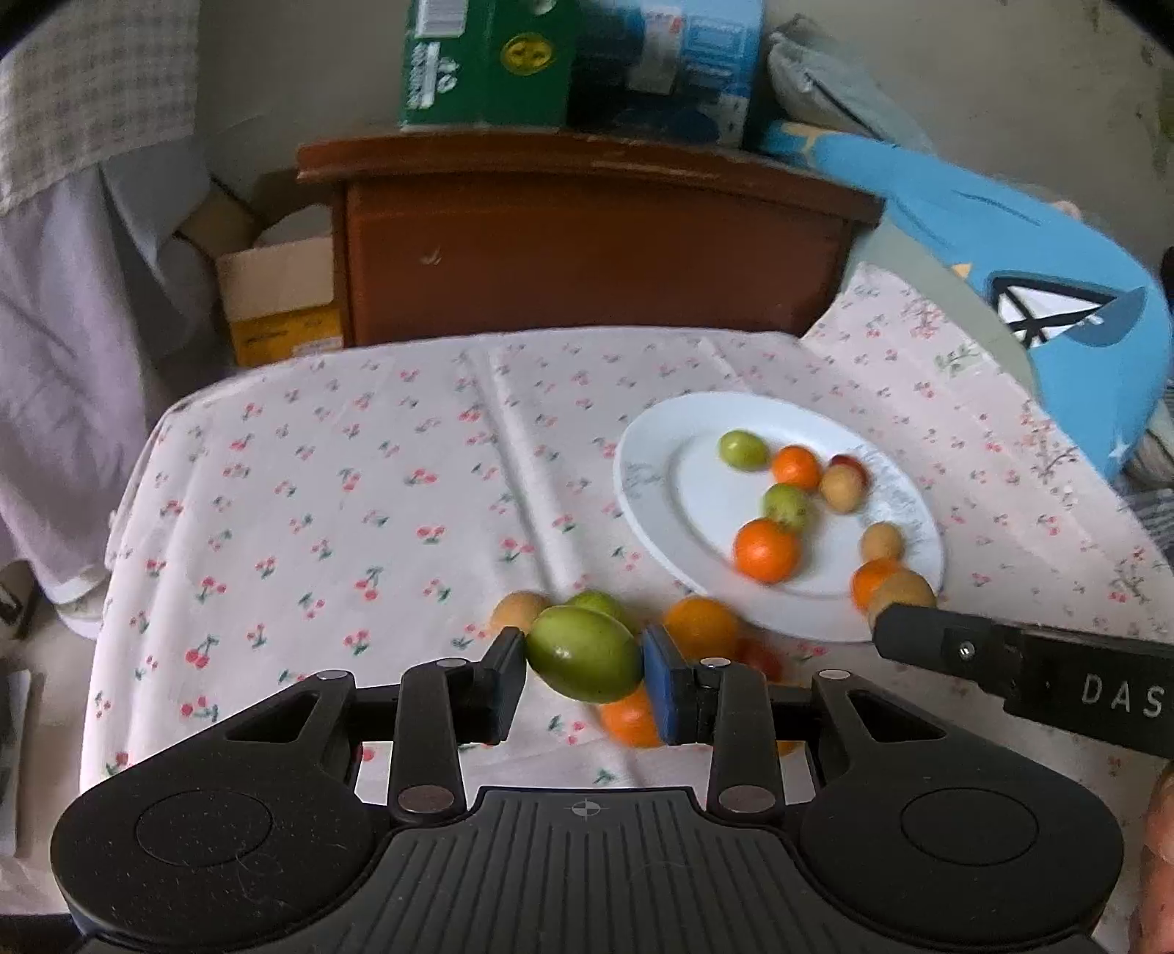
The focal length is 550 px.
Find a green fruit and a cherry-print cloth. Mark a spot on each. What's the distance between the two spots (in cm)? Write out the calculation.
Green fruit: pixel (585, 654), depth ≈ 13.5 cm
Cherry-print cloth: pixel (348, 508), depth ≈ 26.8 cm
Offset in the image plane ≈ 13.0 cm
Depth offset = 26.8 − 13.5 = 13.3 cm
Straight-line distance = √(offset in the image plane² + depth offset²) = √(13.0² + 13.3²) = 18.6 cm
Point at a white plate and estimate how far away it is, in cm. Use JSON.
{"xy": [687, 505], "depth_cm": 29.2}
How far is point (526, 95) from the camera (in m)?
0.287
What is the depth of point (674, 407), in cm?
34.6
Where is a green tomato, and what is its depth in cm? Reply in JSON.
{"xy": [784, 505], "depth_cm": 27.1}
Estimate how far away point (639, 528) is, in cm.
26.1
